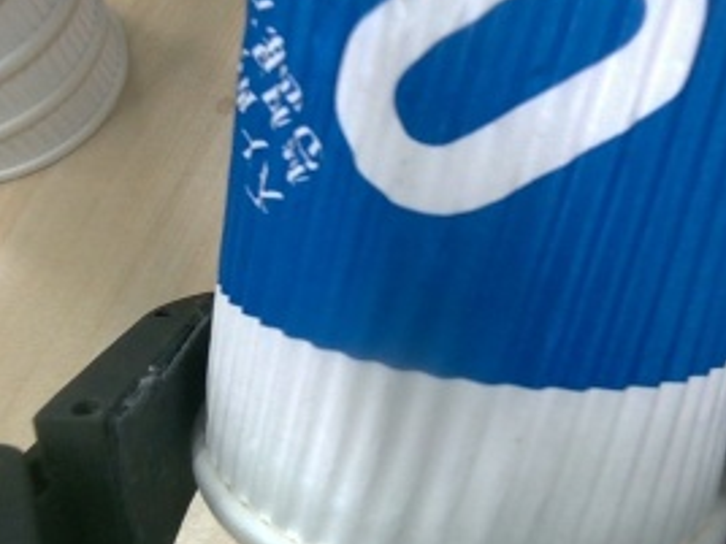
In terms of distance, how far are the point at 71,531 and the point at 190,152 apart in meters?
0.121

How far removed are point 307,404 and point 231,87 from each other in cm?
14.5

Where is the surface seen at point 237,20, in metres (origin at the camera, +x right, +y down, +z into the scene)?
(-0.039, -0.079, 0.189)

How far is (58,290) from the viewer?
0.508ft

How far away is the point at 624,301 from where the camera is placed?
49 mm

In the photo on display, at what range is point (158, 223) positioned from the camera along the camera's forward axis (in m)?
0.161

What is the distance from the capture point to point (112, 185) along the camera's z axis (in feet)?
0.547

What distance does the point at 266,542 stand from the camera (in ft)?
0.197

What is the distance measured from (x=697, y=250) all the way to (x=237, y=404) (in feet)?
0.154

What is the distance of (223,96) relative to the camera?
0.178m

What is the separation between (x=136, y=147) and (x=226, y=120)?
26 millimetres

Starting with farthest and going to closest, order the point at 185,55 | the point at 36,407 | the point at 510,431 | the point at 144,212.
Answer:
the point at 185,55 → the point at 144,212 → the point at 36,407 → the point at 510,431

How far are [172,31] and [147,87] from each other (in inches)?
0.90

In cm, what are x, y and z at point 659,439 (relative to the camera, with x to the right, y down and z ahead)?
(2.7, 1.5, 5.1)

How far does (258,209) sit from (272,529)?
32 mm

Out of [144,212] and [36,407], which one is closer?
[36,407]

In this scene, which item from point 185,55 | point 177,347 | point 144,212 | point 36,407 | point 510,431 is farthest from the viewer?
point 185,55

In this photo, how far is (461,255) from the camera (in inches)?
1.92

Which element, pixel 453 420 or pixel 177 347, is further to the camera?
pixel 177 347

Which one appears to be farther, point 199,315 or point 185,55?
point 185,55

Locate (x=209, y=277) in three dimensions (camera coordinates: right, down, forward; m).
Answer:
(-0.039, 0.001, 0.154)

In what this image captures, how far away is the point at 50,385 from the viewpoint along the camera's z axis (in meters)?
0.144

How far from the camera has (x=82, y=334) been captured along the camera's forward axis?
0.491ft
